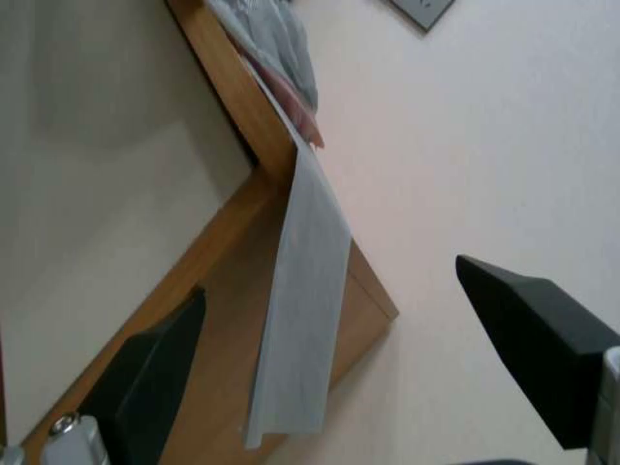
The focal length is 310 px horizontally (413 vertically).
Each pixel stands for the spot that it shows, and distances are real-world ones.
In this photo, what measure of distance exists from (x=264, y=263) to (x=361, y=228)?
1.029ft

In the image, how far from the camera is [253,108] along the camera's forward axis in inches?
4.20

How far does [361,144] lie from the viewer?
0.474m

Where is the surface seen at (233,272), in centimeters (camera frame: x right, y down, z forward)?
(-3.3, 1.2, 13.4)

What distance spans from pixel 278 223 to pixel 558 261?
363mm

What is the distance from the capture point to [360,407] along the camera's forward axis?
38.8 centimetres

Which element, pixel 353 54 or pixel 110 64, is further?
pixel 353 54

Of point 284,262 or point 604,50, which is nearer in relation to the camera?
point 284,262

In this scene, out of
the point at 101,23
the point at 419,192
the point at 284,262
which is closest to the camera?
the point at 284,262

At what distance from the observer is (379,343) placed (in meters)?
0.398

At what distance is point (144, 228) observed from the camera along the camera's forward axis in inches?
5.05

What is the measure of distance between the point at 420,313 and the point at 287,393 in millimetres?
299

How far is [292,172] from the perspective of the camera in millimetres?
117

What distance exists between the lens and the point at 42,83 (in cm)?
18.6

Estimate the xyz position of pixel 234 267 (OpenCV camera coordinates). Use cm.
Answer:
(-3.2, 1.0, 13.3)

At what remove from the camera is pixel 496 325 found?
103 mm

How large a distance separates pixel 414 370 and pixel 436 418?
1.74 inches

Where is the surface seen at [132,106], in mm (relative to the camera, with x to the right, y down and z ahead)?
(-84, -46, 147)

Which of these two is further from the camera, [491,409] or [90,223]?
[491,409]

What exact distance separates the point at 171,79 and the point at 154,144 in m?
0.023

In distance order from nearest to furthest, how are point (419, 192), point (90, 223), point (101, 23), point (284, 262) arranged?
1. point (284, 262)
2. point (90, 223)
3. point (101, 23)
4. point (419, 192)

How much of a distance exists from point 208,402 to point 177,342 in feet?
0.362

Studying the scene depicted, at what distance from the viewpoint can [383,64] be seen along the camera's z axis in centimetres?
49.3
